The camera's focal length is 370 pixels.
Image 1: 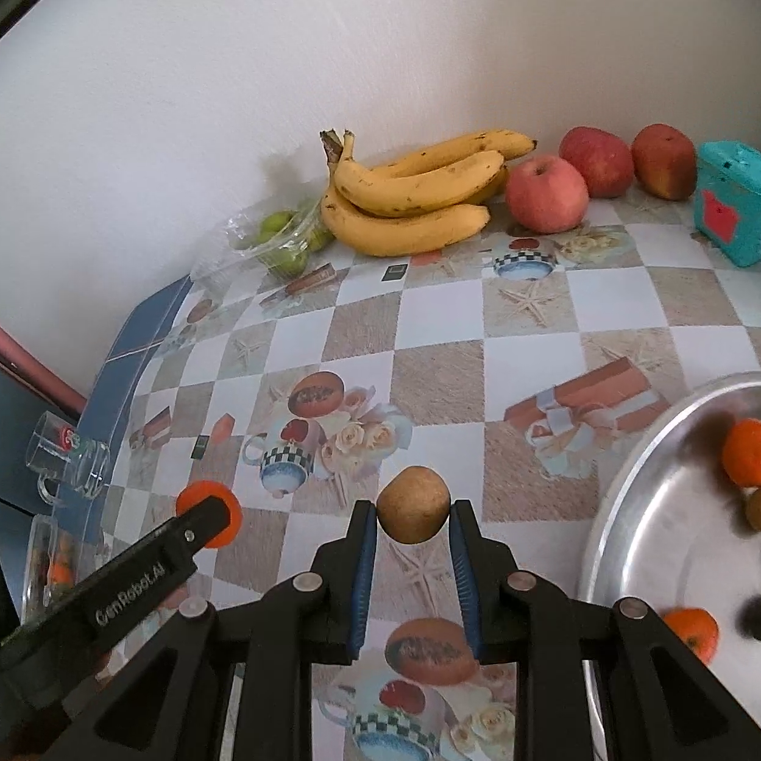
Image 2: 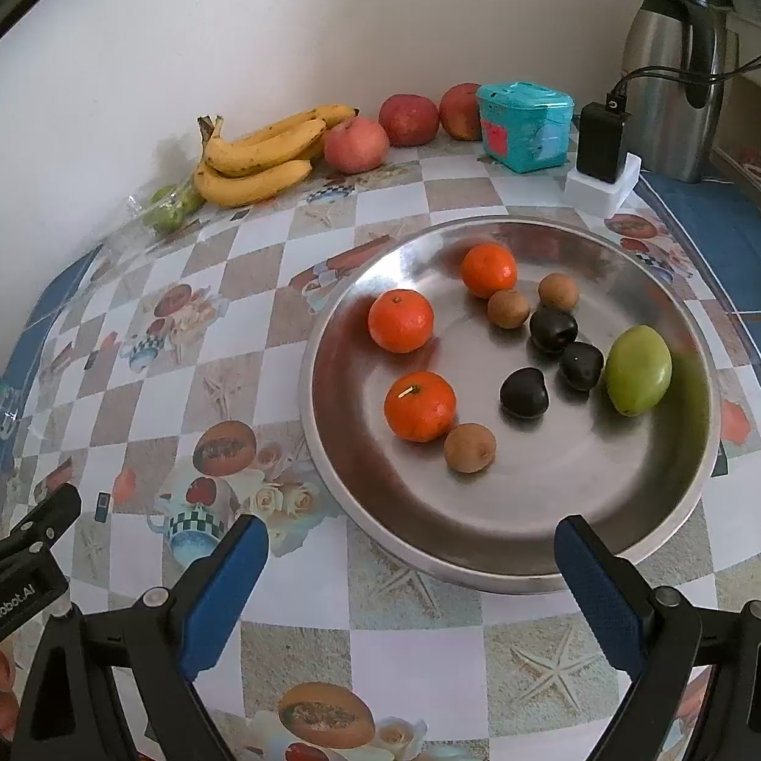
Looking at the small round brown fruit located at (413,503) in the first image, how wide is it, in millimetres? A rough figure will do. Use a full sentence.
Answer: For the small round brown fruit located at (413,503) in the first image, the width is 27 mm.
